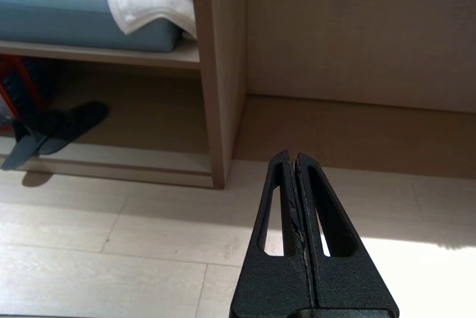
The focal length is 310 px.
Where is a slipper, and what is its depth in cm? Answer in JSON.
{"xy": [85, 115], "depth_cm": 106.3}
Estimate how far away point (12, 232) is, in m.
0.851
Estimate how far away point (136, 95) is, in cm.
117.1
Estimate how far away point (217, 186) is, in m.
0.978
